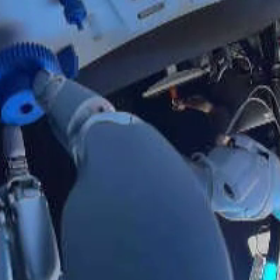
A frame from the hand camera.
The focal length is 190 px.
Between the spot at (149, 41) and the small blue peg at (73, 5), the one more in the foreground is the small blue peg at (73, 5).
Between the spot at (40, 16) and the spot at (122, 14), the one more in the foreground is the spot at (40, 16).
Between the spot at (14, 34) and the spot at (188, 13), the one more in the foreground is the spot at (14, 34).
